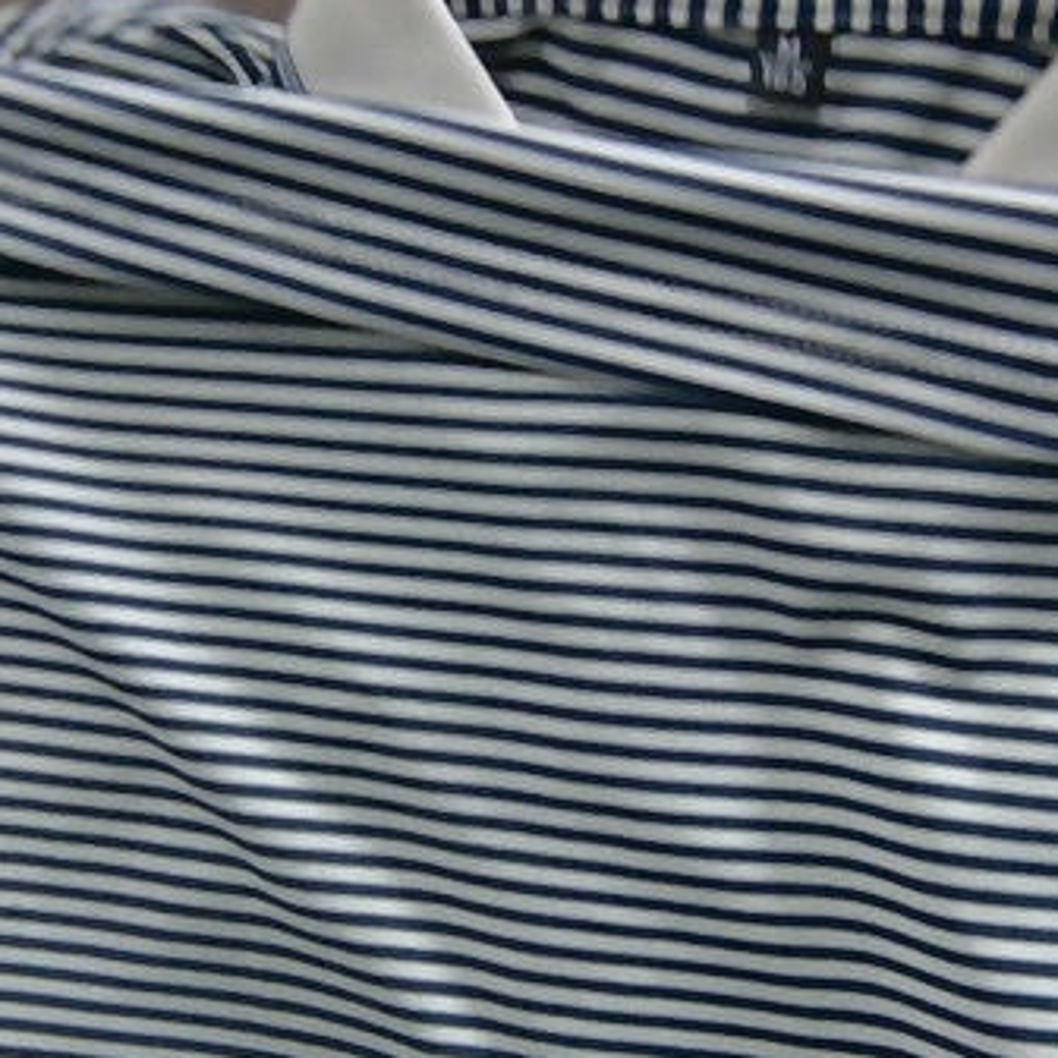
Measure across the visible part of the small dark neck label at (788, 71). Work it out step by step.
Physical size: about 1.4 cm
Edges: (786, 103), (792, 28)
Size in pixels = sqrt((792 - 786)^2 + (103 - 28)^2) = 75 px
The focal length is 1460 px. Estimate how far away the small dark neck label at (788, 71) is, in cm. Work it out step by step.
Depth = focal length * physical size / size in pixels = 1460 * 1.4 / 75 = 27.3 cm
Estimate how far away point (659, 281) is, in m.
0.278
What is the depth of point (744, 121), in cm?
28.0
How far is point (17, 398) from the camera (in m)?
0.305
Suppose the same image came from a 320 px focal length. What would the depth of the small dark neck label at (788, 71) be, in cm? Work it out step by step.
Depth = focal length * physical size / size in pixels = 320 * 1.4 / 75 = 6.0 cm
